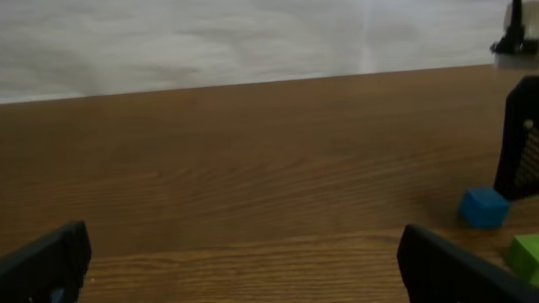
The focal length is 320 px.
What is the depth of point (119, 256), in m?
0.30
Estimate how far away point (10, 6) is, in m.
0.52
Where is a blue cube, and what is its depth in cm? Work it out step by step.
Position in the image: (484, 207)
Opposite edges: (484, 187), (484, 227)
Apparent size = 227 - 187 = 40 px
True size ≈ 3.7 cm
Distance = focal length × true size / apparent size = 320 × 3.7 / 40 = 29.6 cm
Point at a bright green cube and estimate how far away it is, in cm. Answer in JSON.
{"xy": [536, 256], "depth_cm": 24.8}
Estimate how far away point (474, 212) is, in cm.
30.4
